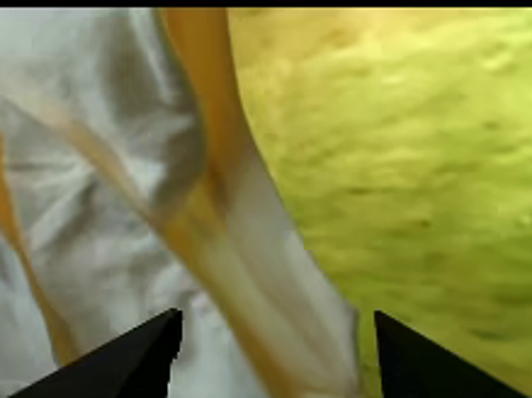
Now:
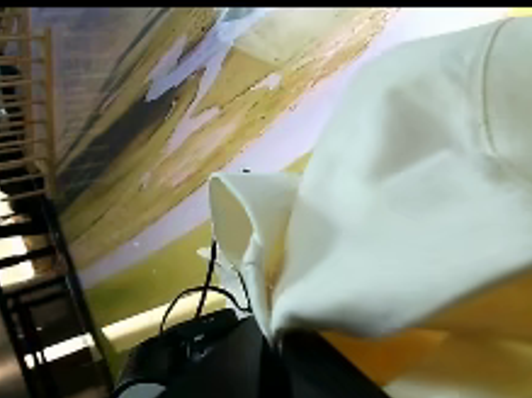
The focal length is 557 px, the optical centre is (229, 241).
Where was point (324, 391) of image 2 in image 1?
on the gripper
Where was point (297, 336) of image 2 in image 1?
on the gripper
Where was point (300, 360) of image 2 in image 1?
on the gripper
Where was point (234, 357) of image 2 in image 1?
on the gripper
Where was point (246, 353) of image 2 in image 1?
on the gripper
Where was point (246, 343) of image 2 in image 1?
on the gripper
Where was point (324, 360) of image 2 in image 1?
on the gripper
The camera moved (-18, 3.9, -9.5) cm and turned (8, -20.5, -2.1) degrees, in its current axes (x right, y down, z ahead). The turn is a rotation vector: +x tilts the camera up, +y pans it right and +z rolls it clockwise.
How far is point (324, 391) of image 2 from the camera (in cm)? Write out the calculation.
In image 1: it moves with the camera, so can't triangulate
Depth ≈ 11.1 cm
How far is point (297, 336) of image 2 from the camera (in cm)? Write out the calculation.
In image 1: it moves with the camera, so can't triangulate
Depth ≈ 14.1 cm
